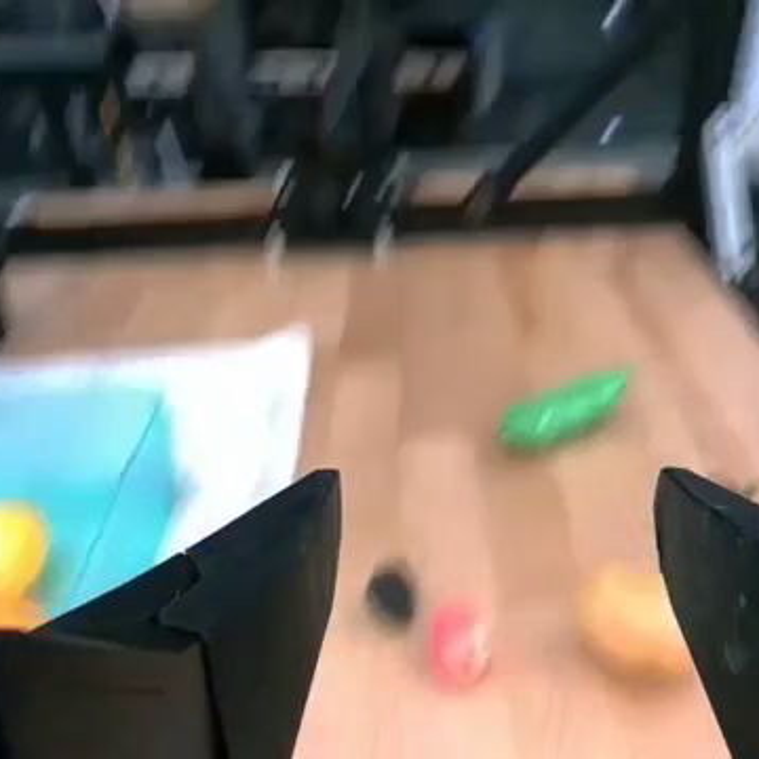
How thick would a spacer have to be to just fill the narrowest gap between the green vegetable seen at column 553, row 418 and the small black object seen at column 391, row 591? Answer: 0.121 m
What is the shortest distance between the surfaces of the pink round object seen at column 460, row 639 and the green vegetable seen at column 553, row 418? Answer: 0.130 m
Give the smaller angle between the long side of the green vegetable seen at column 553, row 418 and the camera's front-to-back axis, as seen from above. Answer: 72 deg
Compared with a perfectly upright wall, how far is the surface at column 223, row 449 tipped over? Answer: 89 deg
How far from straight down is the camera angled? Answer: 55 deg
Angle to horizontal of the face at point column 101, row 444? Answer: 86 deg
